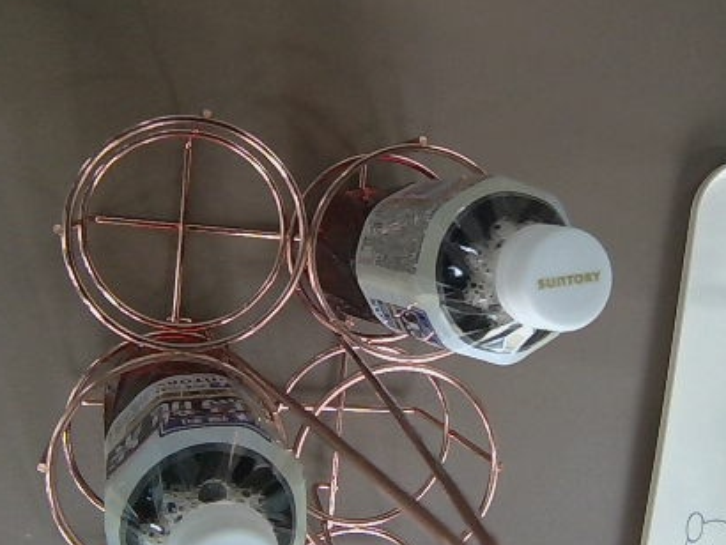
the spot at 216,522 depth (from camera)	0.229 m
camera depth of the spot at 96,200	0.404 m
farther from viewpoint the spot at 84,101 vs the spot at 409,535	The spot at 409,535
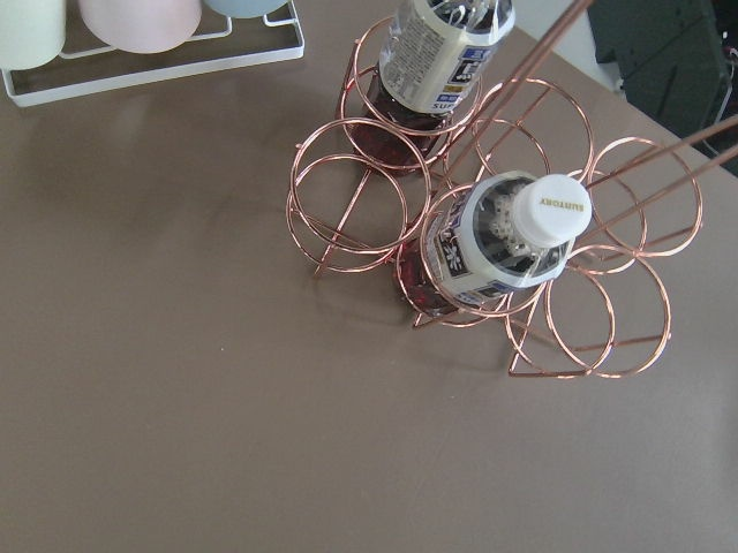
the spot at 22,300 depth (from camera)	0.383 m
camera depth of the spot at 398,138	0.393 m
farther from viewpoint the spot at 496,163 vs the spot at 375,121	The spot at 496,163
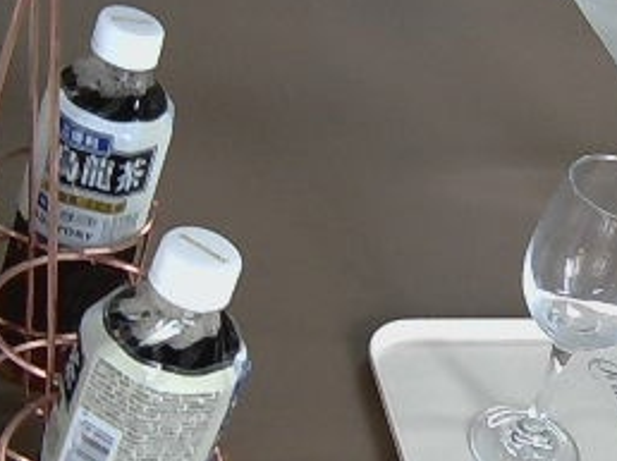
the spot at 331,17 depth (from camera)	1.107 m
camera depth of the spot at 441,53	1.088 m
farther from viewpoint the spot at 180,63 vs the spot at 367,373	The spot at 180,63
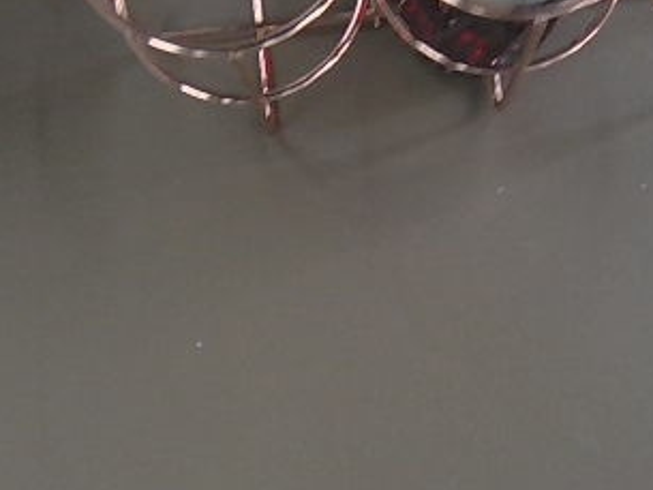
the spot at 564,37 depth (from camera)	0.393 m
camera depth of the spot at 399,210	0.391 m
